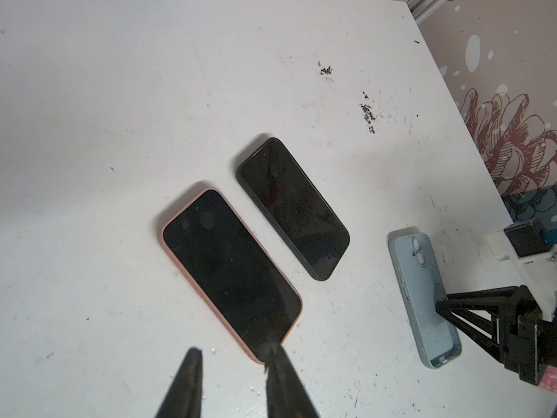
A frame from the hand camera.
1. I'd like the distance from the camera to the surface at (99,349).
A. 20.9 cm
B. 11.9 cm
A. 20.9 cm
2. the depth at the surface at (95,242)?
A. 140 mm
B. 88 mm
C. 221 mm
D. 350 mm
C. 221 mm
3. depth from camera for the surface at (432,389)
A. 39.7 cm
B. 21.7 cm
A. 39.7 cm
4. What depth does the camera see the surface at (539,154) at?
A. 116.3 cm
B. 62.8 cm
B. 62.8 cm
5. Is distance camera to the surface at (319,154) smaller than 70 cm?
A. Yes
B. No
A. Yes
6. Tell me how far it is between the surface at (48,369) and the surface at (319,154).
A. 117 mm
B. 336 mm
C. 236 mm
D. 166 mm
B. 336 mm
